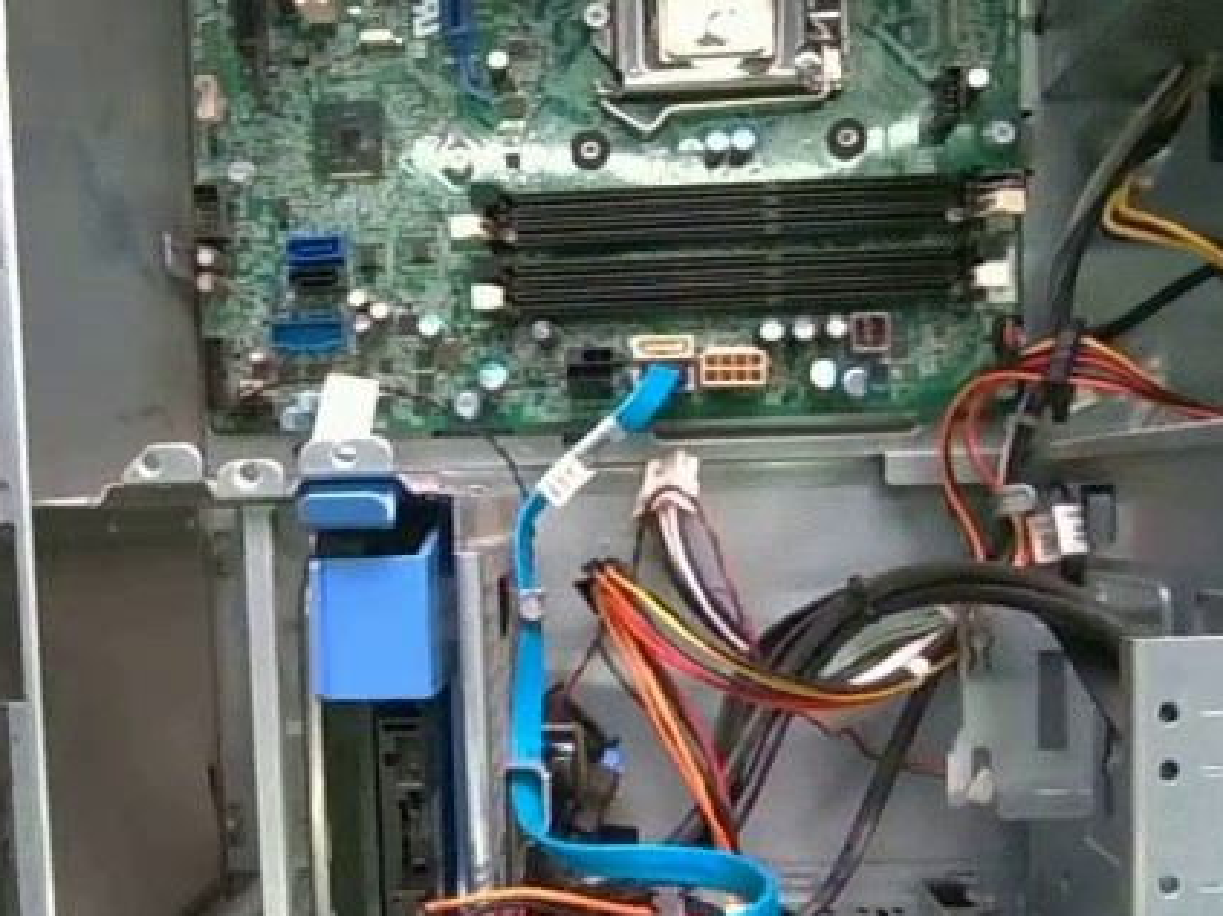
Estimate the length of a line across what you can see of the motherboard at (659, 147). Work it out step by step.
Actual size ≈ 25.0 cm
Edges: (195, 147), (1022, 147)
Size in pixels = 1022 - 195 = 827 px
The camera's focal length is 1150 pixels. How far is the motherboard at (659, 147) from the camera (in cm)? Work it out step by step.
Distance = focal length * actual size / size in pixels = 1150 * 25.0 / 827 = 34.8 cm
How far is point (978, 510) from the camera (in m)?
0.34
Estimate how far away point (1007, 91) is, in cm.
33.6
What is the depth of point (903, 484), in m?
0.35
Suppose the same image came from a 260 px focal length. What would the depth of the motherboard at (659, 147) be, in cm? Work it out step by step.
Distance = focal length * actual size / size in pixels = 260 * 25.0 / 827 = 7.9 cm
